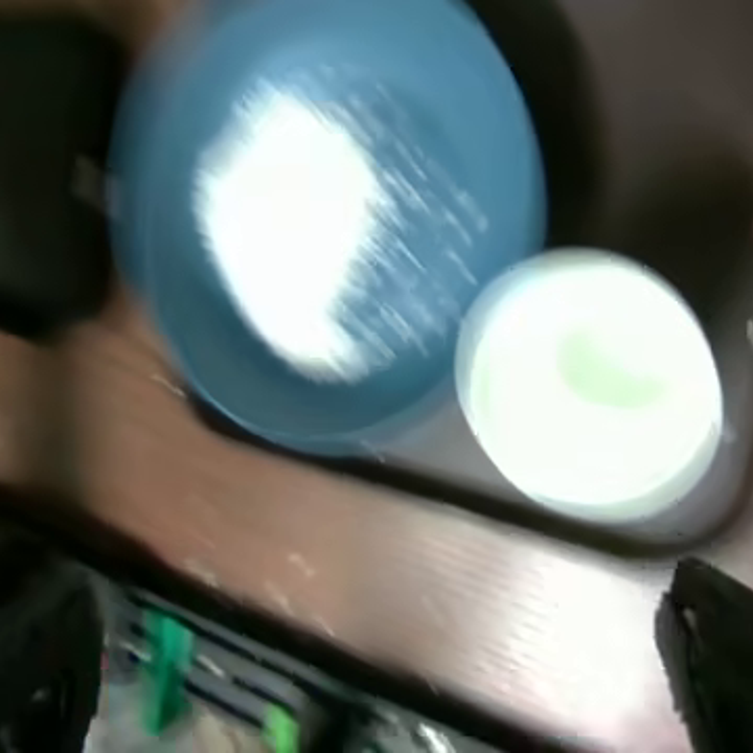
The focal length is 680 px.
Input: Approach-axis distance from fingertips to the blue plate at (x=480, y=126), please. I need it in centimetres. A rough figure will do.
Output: 23 cm
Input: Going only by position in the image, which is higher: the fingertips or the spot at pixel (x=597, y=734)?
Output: The fingertips
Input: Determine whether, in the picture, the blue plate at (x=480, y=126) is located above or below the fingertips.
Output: Above
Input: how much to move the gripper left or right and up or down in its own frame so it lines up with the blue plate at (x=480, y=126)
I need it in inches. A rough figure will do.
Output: Right 2 in, then up 2 in
